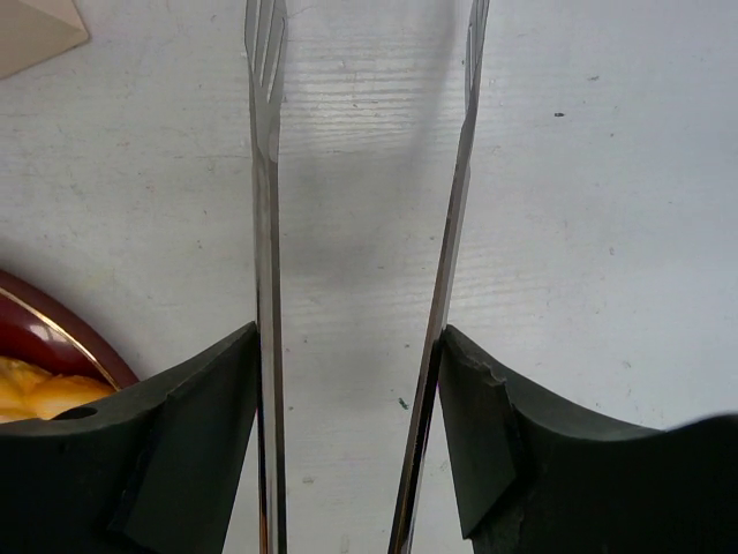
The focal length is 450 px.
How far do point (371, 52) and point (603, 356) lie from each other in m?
0.196

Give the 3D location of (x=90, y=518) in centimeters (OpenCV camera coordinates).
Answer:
(-3.9, 3.3, 6.2)

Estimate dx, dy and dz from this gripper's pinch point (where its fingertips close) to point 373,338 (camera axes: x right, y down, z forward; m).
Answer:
(0.008, 0.012, 0.089)

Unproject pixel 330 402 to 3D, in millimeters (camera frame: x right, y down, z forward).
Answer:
(-21, 65, 249)

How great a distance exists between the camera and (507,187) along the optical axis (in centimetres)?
21.9

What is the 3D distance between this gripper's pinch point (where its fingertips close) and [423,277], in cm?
9.0

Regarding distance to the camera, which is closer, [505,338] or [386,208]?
[386,208]

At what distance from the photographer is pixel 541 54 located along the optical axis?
20.3 centimetres

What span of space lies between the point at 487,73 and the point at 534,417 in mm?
177

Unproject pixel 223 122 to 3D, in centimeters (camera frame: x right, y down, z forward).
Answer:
(-6.7, -7.4, 20.7)

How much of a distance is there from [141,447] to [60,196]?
0.634 feet

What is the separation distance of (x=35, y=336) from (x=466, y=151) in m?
0.234

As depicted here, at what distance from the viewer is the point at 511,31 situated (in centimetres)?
20.0

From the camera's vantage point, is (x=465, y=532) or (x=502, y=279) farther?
(x=502, y=279)

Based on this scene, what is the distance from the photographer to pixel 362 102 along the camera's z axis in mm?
206

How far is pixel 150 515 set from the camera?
7.4cm

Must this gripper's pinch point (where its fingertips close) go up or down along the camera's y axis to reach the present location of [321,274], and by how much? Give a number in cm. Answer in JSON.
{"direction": "up", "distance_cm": 2.1}

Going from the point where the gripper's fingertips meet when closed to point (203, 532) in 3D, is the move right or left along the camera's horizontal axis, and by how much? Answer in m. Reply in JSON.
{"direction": "left", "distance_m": 0.030}

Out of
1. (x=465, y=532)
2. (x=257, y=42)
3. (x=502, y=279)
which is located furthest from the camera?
(x=502, y=279)

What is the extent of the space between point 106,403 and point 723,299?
0.933ft

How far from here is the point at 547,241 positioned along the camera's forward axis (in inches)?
8.93

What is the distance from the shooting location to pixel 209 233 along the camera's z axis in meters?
0.221

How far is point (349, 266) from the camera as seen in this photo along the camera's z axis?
227 millimetres

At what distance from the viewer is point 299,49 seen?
19.9cm

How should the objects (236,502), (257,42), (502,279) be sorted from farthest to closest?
(236,502)
(502,279)
(257,42)

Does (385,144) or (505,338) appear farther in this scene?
(505,338)

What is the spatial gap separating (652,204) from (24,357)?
1.076 feet
